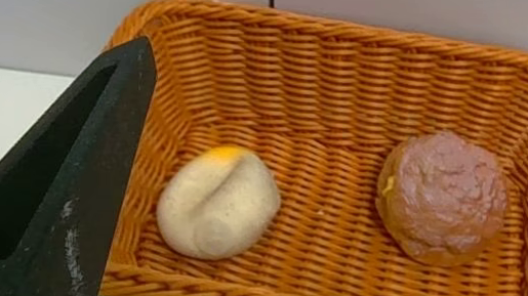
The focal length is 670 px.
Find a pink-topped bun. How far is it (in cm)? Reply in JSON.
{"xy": [444, 195], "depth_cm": 35.6}
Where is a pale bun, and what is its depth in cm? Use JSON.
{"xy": [218, 201], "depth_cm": 36.0}
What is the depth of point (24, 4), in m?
0.44
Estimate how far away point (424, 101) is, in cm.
42.3
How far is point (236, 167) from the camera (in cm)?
37.9
